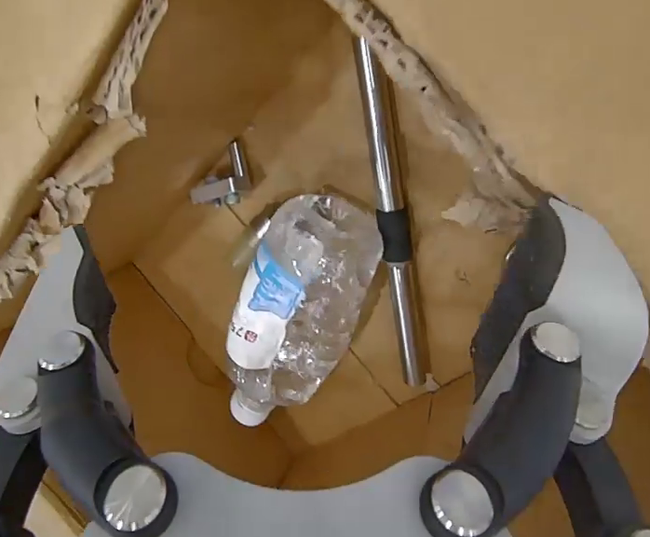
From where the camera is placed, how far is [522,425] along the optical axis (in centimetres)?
7.3

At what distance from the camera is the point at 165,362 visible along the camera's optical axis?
38.1 cm

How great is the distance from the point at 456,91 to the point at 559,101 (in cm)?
3.0

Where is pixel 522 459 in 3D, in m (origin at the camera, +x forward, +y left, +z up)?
(0.070, -0.028, -0.028)

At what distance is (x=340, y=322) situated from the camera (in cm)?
31.3

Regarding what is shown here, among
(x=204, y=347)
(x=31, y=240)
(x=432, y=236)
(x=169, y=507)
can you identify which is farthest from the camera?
(x=204, y=347)

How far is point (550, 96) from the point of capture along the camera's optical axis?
0.13m

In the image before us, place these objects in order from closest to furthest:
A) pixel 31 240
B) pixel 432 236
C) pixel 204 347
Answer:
pixel 31 240 → pixel 432 236 → pixel 204 347

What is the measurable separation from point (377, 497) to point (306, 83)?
0.26 m

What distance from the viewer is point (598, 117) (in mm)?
125

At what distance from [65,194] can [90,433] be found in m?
0.14

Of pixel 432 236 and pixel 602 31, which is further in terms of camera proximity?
pixel 432 236

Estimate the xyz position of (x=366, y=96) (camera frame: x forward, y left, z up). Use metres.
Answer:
(0.256, -0.021, 0.100)

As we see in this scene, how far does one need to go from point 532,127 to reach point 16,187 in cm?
20.3

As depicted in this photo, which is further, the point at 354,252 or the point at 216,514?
the point at 354,252

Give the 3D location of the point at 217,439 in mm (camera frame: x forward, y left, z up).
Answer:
(384, 92, -138)

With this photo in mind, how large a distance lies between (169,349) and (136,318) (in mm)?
37

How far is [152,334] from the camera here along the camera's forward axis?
38.2cm

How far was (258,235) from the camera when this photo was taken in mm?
336

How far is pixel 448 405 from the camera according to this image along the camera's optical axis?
0.32 m

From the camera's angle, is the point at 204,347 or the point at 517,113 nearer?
the point at 517,113

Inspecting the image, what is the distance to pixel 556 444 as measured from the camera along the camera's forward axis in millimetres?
72

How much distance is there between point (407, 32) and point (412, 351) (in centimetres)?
22.9
